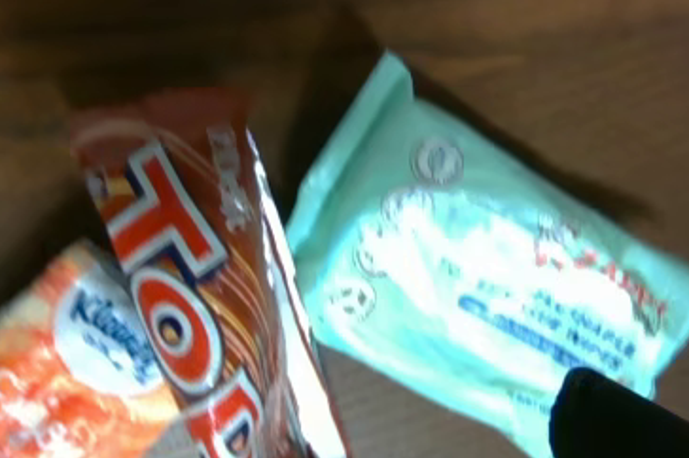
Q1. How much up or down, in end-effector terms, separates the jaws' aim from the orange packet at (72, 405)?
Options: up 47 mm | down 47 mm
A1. down 47 mm

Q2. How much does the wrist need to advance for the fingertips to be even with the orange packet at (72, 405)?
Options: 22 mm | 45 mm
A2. 45 mm

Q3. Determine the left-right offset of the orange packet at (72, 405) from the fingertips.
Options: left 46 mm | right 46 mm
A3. left 46 mm

